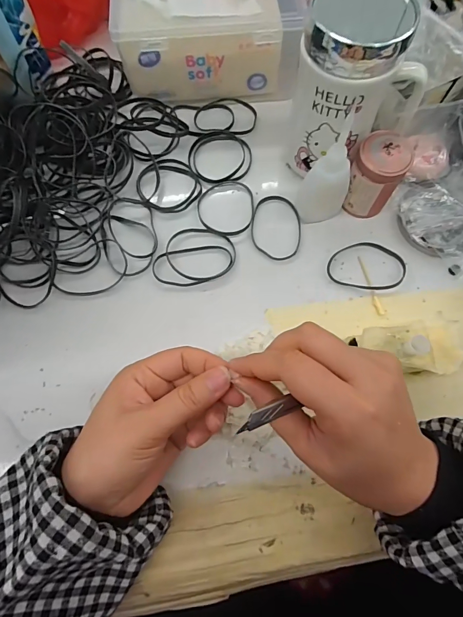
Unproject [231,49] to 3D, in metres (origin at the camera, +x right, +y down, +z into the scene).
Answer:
(0.000, -0.246, 0.338)

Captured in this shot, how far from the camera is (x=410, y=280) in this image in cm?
32.4

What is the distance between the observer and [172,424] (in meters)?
0.205

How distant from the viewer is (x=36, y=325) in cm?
31.6

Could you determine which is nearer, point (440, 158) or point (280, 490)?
point (280, 490)

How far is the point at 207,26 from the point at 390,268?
10.92 inches

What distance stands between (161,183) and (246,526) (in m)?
0.313

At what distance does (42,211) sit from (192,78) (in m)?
0.201

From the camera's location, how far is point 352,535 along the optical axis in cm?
26.1

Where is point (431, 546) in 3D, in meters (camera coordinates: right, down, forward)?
(0.104, 0.124, 0.185)

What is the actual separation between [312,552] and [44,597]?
0.176m

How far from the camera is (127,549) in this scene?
0.193m

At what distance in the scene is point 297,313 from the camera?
0.320 m

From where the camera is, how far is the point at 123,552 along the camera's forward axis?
0.627ft

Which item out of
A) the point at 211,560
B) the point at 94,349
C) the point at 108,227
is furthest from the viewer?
the point at 108,227

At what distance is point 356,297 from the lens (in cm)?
32.1

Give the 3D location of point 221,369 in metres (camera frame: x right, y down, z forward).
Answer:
(-0.006, 0.037, 0.218)

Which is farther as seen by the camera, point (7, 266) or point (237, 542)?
point (7, 266)

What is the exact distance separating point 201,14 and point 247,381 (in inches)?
13.25

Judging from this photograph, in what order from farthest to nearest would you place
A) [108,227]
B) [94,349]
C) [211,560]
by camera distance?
1. [108,227]
2. [94,349]
3. [211,560]

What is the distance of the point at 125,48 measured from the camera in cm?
33.2

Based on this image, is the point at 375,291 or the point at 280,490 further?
the point at 375,291

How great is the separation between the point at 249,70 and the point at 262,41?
4.9cm
